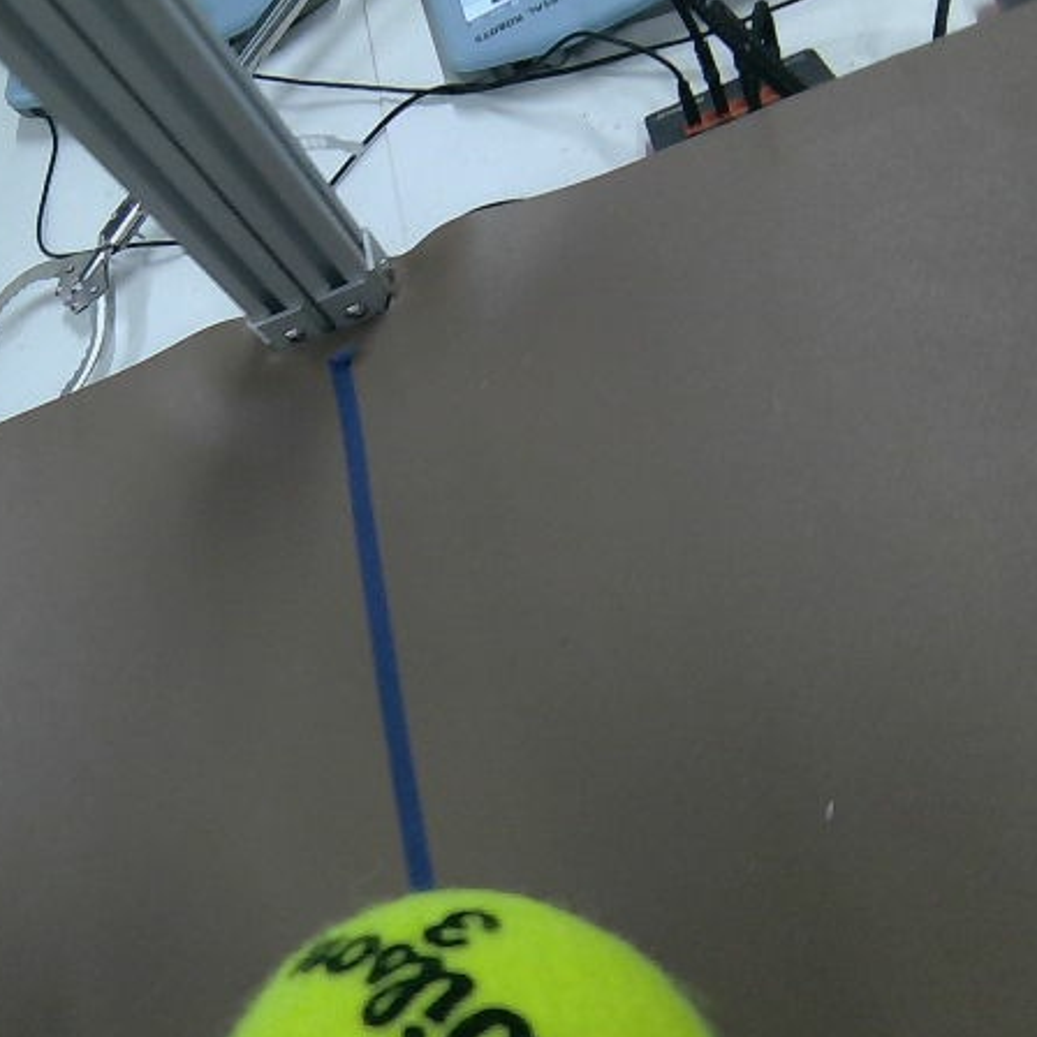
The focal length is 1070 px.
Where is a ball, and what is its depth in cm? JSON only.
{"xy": [443, 989], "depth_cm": 11.7}
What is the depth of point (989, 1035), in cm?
30.9
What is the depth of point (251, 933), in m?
0.423
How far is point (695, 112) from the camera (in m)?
0.567
